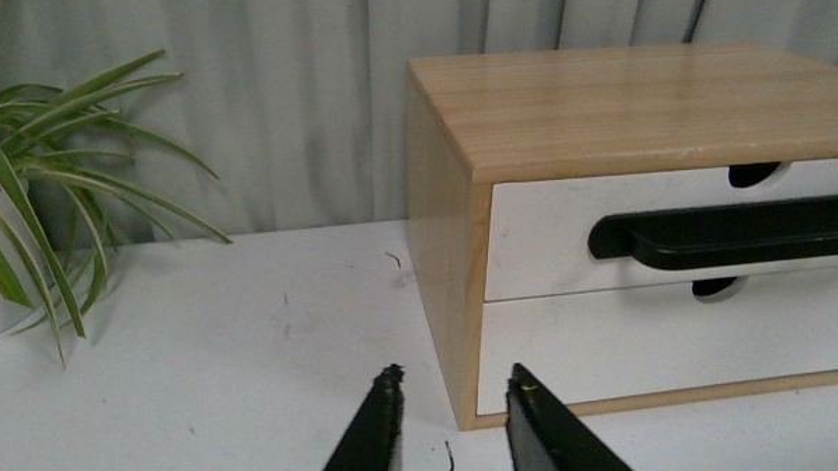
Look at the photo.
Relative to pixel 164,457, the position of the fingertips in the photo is higher.
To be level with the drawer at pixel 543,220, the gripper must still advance 20cm.
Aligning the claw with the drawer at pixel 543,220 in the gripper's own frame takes 8cm right and 8cm down.
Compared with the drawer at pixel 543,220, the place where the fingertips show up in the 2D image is lower.
